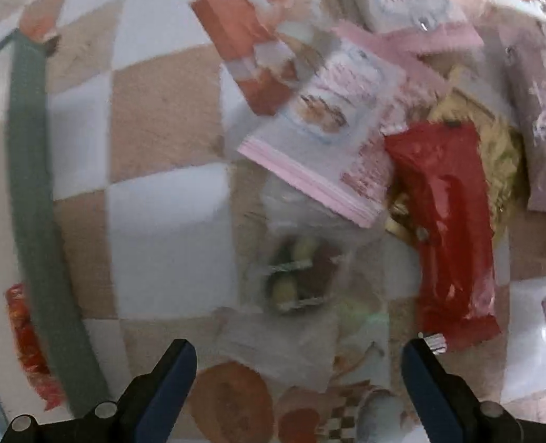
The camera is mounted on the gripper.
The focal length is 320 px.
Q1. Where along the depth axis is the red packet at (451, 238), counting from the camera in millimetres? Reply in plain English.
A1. 100 mm, roughly.

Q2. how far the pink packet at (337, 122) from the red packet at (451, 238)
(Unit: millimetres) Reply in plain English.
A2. 60 mm

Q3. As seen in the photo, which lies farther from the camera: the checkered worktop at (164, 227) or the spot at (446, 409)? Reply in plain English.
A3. The farther one is the checkered worktop at (164, 227).

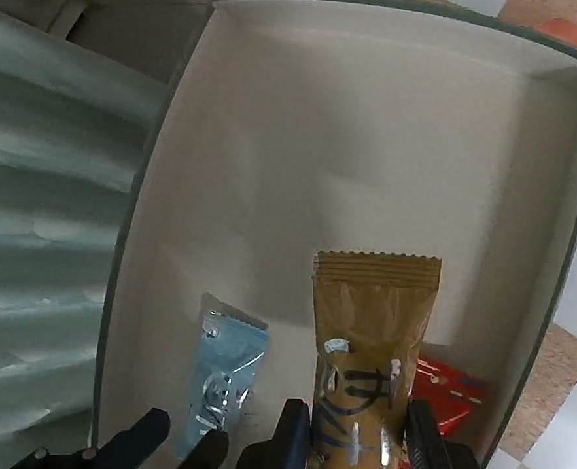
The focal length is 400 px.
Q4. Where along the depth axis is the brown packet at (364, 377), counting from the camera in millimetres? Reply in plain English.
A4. 95 mm, roughly.

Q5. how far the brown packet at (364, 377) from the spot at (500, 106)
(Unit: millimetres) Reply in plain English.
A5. 144 mm

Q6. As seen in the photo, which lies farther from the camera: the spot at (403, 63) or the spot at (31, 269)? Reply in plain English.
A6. The farther one is the spot at (31, 269).

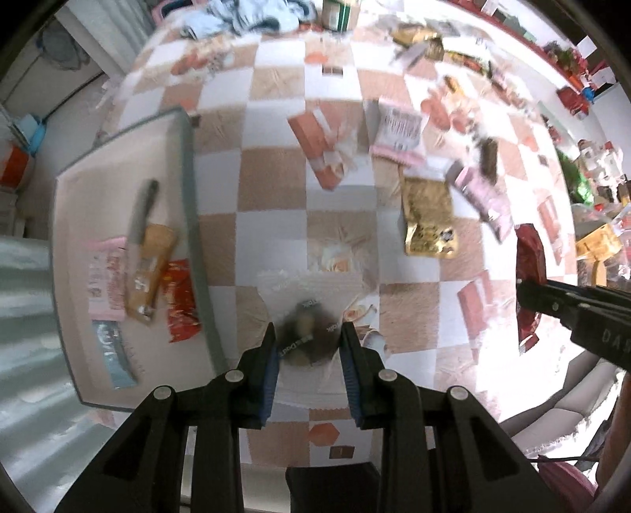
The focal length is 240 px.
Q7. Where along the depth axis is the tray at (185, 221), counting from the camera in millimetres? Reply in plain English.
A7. 180 mm, roughly.

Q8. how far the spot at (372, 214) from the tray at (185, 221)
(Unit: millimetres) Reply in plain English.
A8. 163 mm

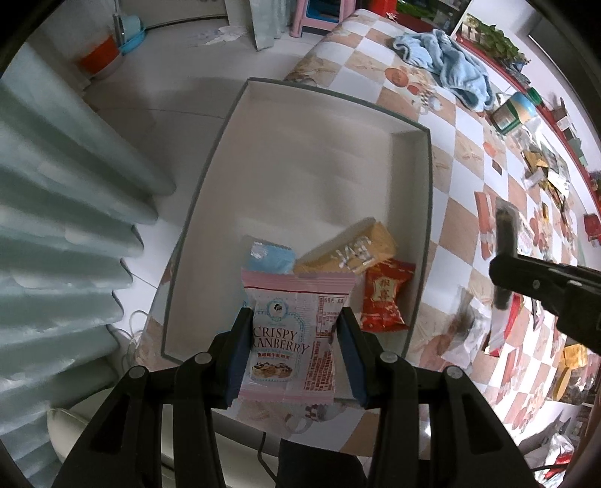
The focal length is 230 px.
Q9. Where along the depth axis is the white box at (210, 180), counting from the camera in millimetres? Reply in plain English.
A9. 193 mm, roughly.

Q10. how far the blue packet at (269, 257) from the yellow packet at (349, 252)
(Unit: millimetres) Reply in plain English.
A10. 70 mm

